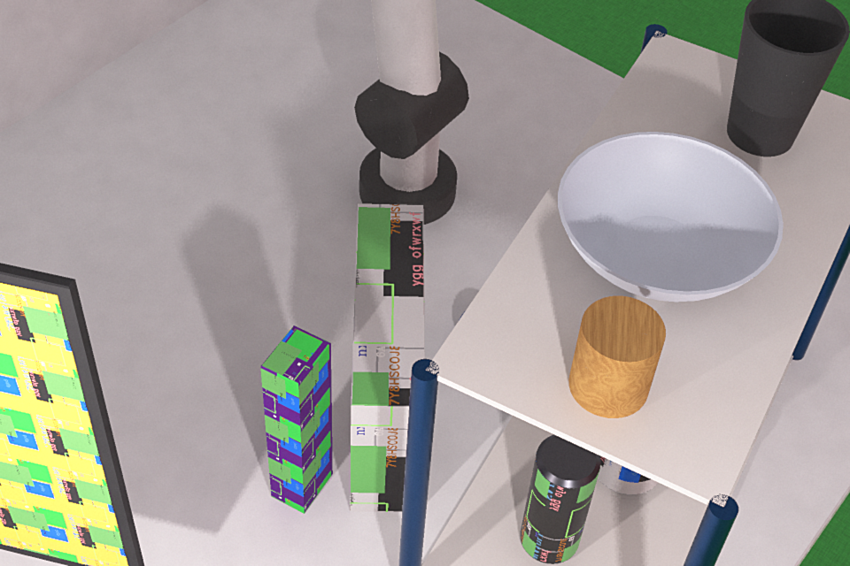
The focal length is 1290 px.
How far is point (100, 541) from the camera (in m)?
0.972
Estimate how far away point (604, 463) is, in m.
1.167
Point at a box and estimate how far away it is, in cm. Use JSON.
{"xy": [298, 417], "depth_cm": 104.8}
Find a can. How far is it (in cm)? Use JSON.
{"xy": [558, 500], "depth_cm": 105.1}
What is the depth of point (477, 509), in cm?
116.7
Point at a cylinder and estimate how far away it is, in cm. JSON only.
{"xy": [616, 356], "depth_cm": 81.1}
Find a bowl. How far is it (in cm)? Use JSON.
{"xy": [669, 216], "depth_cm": 97.4}
